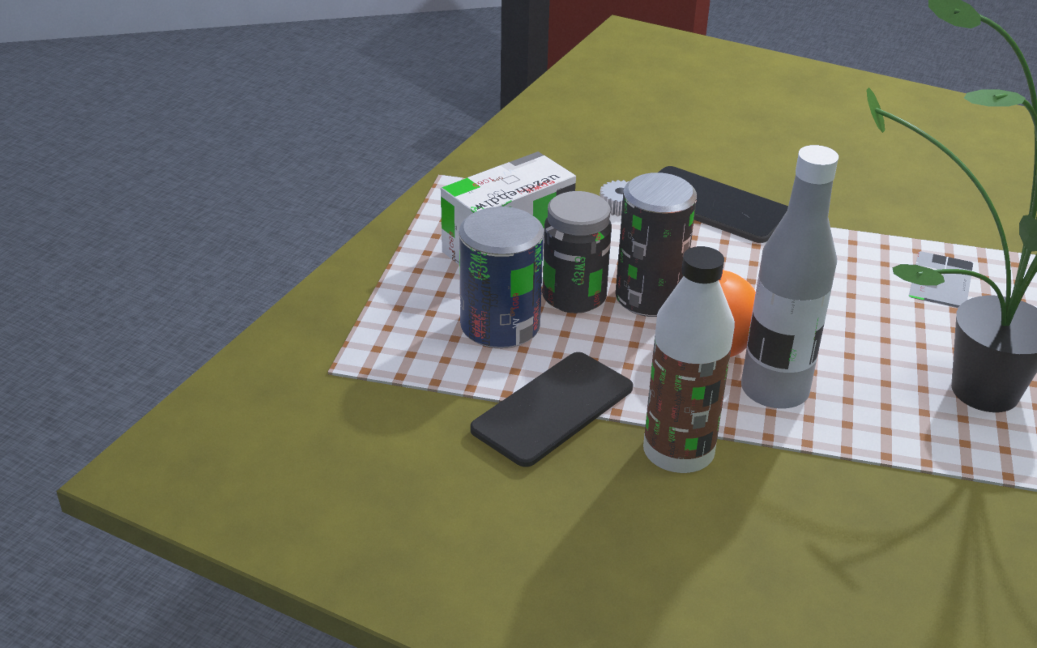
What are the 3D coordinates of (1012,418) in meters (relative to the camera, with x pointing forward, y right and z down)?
(1.060, 0.422, 0.081)

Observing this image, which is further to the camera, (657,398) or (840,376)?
(840,376)

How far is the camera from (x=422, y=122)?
3.061 metres

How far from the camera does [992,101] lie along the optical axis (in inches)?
34.22

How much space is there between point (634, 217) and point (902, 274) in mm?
243

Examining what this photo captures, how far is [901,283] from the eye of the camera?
47.93 inches

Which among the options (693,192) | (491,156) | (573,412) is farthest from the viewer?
(491,156)

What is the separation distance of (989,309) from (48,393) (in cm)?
171.0

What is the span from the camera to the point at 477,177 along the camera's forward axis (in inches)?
47.92

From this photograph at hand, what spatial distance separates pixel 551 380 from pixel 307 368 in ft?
0.713

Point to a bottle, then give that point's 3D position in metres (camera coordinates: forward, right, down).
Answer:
(689, 367), at (0.934, 0.129, 0.033)

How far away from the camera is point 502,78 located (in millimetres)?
2935

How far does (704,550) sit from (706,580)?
0.030 meters

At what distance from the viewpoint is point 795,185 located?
3.160 feet

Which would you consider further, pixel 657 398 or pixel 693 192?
pixel 693 192

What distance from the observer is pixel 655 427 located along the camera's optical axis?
98.6cm

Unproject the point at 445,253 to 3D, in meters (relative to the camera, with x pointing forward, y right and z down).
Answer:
(1.243, -0.073, -0.070)

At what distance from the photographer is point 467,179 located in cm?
121.4
